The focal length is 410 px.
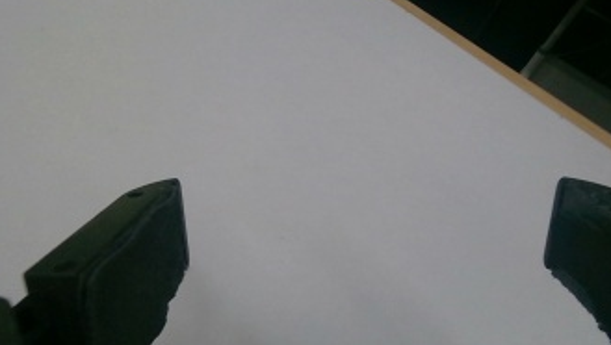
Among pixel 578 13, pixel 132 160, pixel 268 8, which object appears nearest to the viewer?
pixel 132 160

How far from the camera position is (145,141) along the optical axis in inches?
7.88

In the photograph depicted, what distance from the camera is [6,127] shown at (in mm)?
183

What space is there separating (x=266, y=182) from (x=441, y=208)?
0.103 metres

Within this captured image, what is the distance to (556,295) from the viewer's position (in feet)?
0.687

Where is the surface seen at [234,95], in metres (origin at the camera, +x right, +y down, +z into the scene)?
(-0.042, -0.047, 0.247)

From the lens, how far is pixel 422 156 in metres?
0.261

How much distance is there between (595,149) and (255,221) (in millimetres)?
330

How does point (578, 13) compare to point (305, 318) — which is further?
point (578, 13)

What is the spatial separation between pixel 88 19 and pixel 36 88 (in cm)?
7.6

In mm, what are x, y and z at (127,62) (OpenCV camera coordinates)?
(-103, -64, 239)

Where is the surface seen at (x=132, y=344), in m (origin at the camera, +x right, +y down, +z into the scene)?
(-0.029, 0.029, 0.070)

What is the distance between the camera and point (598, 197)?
0.075 metres

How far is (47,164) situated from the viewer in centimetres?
17.6

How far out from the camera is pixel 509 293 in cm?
20.0

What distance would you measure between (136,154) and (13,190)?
0.158 ft

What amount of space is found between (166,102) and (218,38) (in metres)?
0.086

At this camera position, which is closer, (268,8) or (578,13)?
(268,8)

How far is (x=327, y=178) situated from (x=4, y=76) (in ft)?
0.546

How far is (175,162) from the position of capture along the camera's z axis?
0.646 ft

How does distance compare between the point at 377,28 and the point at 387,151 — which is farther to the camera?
the point at 377,28

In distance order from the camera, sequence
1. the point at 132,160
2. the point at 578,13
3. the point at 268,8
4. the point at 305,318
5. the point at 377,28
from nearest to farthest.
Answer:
the point at 305,318, the point at 132,160, the point at 268,8, the point at 377,28, the point at 578,13

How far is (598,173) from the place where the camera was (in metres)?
0.318
